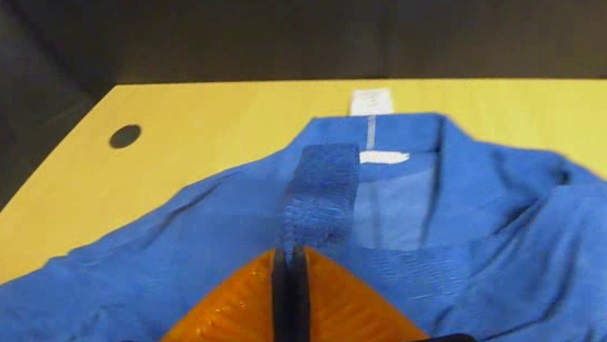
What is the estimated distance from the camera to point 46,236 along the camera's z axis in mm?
351

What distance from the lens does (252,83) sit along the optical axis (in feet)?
1.714

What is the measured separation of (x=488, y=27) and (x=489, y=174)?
212 millimetres

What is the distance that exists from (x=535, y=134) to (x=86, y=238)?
0.543m

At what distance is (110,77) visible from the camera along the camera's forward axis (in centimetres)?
56.0

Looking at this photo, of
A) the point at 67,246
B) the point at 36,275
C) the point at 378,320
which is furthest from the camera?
the point at 67,246

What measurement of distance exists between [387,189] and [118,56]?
49.3 centimetres

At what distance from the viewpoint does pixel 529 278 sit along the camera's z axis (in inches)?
8.47

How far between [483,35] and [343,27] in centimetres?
18.4

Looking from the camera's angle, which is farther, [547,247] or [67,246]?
[67,246]

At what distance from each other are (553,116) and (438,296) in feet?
1.021

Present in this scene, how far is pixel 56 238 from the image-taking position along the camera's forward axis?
348 millimetres

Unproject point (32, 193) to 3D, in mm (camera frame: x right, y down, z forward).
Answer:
(-402, 61, 412)

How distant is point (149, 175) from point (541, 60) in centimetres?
55.1

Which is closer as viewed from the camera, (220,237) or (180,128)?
(220,237)

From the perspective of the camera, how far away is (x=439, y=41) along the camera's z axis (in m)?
0.392

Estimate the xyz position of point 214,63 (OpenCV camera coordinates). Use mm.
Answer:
(-137, -184, 498)

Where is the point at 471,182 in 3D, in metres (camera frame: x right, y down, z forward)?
(0.160, 0.018, 0.307)

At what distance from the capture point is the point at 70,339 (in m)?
0.229

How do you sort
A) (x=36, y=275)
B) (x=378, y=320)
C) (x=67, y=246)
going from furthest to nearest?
(x=67, y=246) → (x=36, y=275) → (x=378, y=320)

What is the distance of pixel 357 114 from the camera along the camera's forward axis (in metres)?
0.418

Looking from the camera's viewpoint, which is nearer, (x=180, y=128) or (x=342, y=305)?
(x=342, y=305)

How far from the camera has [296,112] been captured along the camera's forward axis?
0.458 meters
